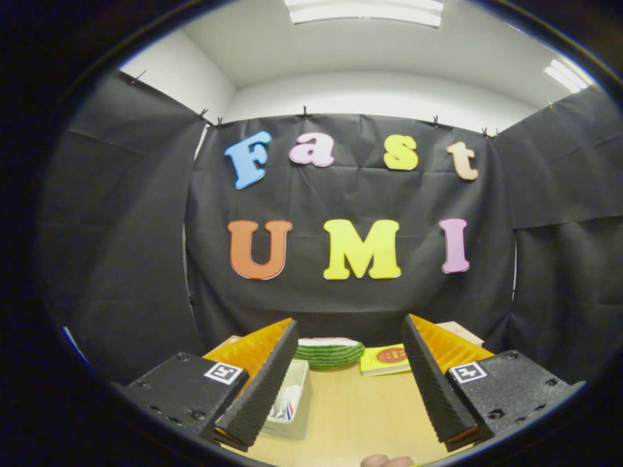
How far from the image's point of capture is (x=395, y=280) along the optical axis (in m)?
0.877

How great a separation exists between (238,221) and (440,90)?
1833mm

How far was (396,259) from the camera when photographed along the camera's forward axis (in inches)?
35.22

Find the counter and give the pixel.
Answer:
(351, 408)

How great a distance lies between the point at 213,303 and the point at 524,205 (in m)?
1.814

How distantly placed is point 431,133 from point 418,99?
406mm

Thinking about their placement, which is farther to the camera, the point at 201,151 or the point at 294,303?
the point at 201,151

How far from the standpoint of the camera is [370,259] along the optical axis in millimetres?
911

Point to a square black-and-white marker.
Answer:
[224,373]

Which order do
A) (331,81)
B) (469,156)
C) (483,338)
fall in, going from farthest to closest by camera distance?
1. (331,81)
2. (469,156)
3. (483,338)

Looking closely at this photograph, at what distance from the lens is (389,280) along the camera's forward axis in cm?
88.3

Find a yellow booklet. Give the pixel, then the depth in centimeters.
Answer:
(385, 360), 60.2 centimeters

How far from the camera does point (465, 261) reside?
83.3 cm

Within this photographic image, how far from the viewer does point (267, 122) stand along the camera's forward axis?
109.5 cm

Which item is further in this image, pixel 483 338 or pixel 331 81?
pixel 331 81

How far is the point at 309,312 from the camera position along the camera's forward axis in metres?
0.898

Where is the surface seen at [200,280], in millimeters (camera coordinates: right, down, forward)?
(-621, 283, 996)

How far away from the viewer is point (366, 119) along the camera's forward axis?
101.7cm

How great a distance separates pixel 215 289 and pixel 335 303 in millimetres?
608

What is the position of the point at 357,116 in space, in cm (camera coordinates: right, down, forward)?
(23.1, -79.3, 102.4)
